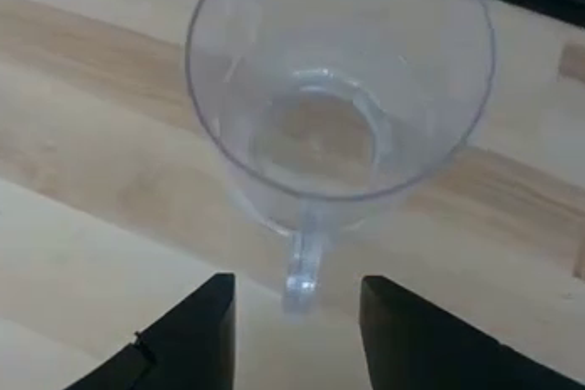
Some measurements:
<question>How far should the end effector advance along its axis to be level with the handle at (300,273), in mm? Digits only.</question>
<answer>79</answer>
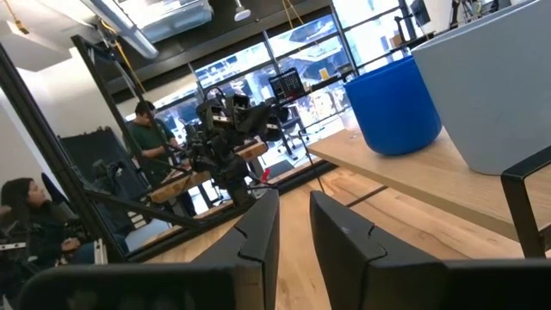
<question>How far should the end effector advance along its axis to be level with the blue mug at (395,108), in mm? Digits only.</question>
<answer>177</answer>
